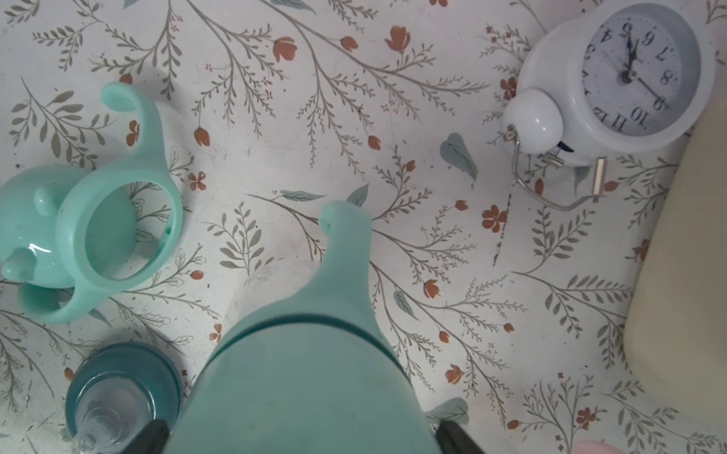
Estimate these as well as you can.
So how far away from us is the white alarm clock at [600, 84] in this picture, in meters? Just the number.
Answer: 0.231
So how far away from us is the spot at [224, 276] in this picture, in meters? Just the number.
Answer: 0.221
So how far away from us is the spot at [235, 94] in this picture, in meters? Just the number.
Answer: 0.224
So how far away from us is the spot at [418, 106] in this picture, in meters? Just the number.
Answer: 0.251
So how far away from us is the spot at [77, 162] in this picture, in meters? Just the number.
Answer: 0.202
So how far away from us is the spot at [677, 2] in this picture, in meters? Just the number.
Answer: 0.232
